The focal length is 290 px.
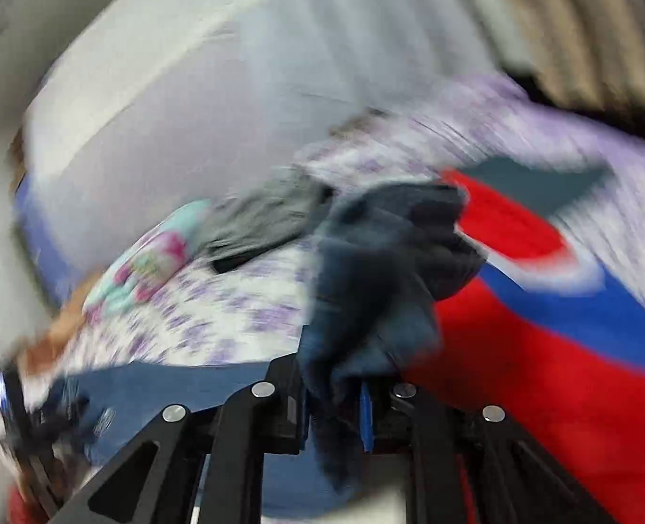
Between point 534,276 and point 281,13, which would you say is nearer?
point 534,276

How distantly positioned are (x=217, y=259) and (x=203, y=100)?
23.03 inches

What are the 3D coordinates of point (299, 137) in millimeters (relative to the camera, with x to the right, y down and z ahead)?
(-71, -362, 799)

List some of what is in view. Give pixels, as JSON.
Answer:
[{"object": "jeans", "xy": [199, 389]}]

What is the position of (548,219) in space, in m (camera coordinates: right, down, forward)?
(0.230, -0.043, 0.231)

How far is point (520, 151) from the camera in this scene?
43.6 centimetres

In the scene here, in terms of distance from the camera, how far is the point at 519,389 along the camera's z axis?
121 millimetres

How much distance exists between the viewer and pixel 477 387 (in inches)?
5.38

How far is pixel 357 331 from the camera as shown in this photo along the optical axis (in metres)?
0.084

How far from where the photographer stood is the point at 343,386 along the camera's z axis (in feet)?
0.283

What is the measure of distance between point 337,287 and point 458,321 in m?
0.143

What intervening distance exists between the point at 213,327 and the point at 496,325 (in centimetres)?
32.8

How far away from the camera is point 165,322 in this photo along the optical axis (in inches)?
18.10

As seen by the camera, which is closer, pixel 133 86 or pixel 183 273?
pixel 183 273

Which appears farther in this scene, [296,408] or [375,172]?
[375,172]

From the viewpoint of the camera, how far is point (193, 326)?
393 millimetres

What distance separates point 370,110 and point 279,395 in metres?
0.817

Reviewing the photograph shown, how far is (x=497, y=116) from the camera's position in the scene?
525 mm
